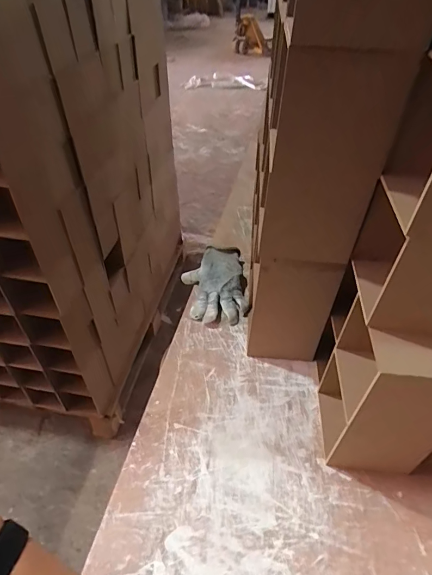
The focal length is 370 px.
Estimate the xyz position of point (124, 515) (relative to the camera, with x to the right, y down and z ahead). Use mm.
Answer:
(-108, 271, 444)

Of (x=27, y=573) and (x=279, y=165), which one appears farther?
(x=279, y=165)

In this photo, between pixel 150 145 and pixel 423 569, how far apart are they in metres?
1.40

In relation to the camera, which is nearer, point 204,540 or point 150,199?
point 204,540

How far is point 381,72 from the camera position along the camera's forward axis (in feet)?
1.02

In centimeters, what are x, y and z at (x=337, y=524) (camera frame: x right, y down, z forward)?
(14.4, 28.2, 44.4)

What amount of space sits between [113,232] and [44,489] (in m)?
0.81

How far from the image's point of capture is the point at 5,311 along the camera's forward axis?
0.87 metres

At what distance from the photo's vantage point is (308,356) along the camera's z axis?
606 millimetres

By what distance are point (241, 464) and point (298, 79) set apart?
0.45 metres

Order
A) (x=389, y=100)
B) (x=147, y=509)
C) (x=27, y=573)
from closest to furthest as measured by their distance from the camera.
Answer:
1. (x=27, y=573)
2. (x=389, y=100)
3. (x=147, y=509)

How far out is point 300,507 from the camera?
0.46m

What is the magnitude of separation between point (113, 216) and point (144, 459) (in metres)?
0.69

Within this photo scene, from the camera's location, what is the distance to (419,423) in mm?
400

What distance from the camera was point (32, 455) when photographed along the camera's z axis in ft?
3.98

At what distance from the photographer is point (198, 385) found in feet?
1.89

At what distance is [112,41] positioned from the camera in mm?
862

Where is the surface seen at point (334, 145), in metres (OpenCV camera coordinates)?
(0.115, -0.138, 0.364)

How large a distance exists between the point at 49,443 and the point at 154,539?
3.174ft

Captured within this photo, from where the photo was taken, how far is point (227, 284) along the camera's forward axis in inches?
27.44

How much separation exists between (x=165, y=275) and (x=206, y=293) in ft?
3.13

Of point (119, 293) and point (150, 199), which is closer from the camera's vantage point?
point (119, 293)

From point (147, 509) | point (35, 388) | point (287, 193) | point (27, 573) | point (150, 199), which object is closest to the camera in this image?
point (27, 573)
